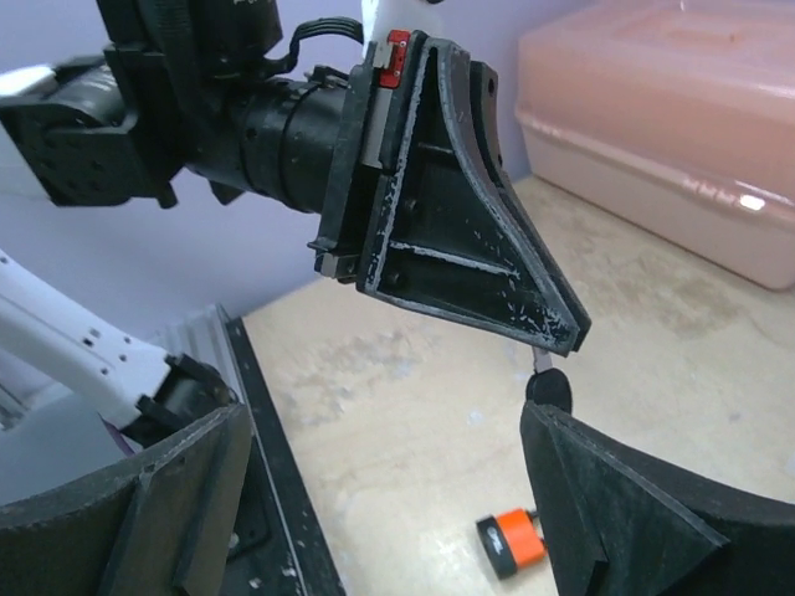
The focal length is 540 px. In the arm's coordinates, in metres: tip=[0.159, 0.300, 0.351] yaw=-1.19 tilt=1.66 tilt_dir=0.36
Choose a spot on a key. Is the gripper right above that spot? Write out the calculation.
Key: at (549, 385)
Spot straight below the gripper: below the image
Error right in the image ≈ 0.050 m
Error up in the image ≈ 0.048 m
Image right, in the arm's axes = (cos(yaw), sin(yaw)) = (cos(-1.19), sin(-1.19)) = (0.372, -0.928)
Image up, in the arm's axes = (-sin(yaw), cos(yaw)) = (0.928, 0.372)
Move = error right × image right + error up × image up = 0.050 × (0.372, -0.928) + 0.048 × (0.928, 0.372) = (0.063, -0.029) m
New position = tip + move = (0.159, 0.300) + (0.063, -0.029) = (0.222, 0.271) m
Length of the move = √(0.063² + (-0.029)²) = 0.069 m
Lined up (within 0.02 m)? 0.069 ≥ 0.02, so no
